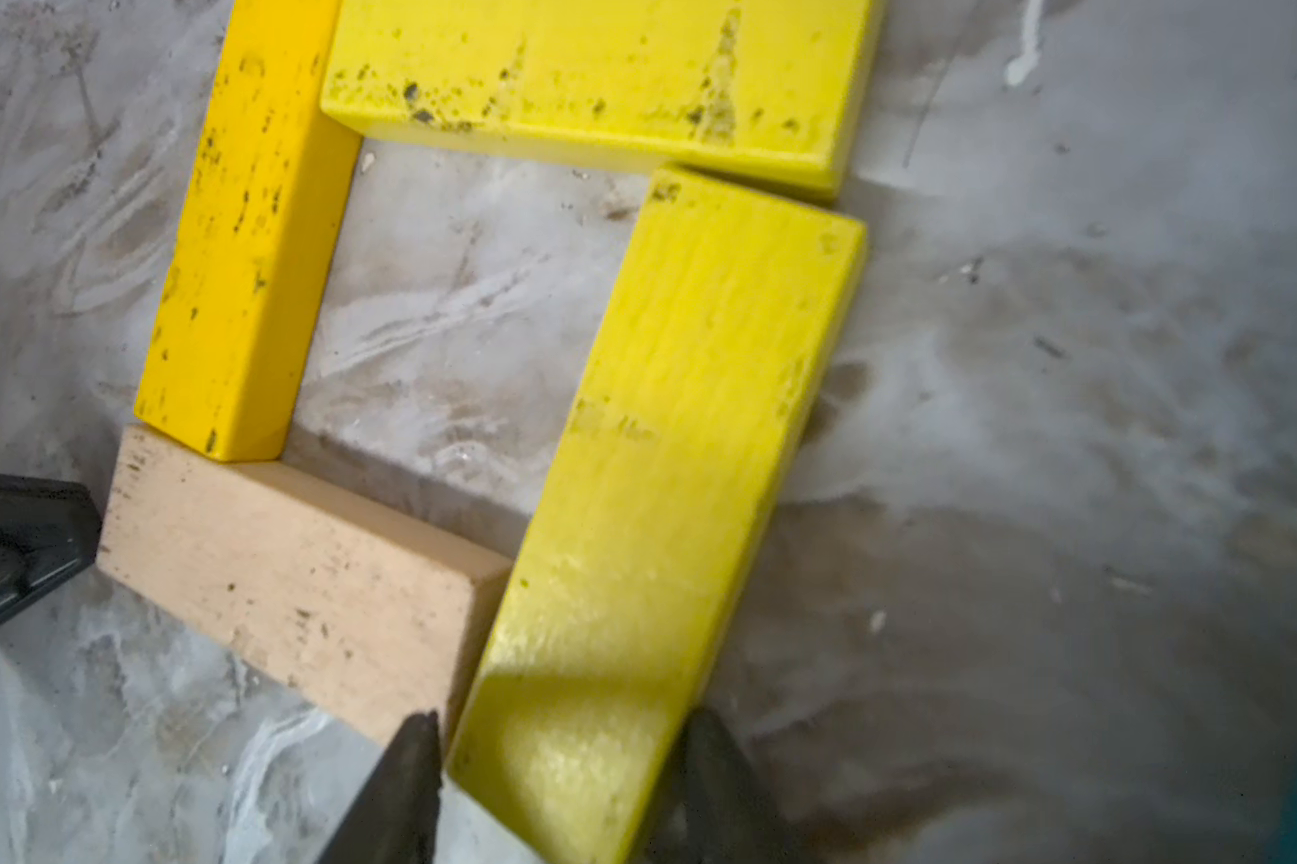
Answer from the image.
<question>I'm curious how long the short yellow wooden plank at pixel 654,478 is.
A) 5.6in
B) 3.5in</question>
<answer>B</answer>
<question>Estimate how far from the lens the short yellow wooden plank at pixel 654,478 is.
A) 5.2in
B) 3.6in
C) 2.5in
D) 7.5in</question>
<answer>B</answer>
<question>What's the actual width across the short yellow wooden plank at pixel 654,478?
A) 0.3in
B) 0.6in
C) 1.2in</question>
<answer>C</answer>
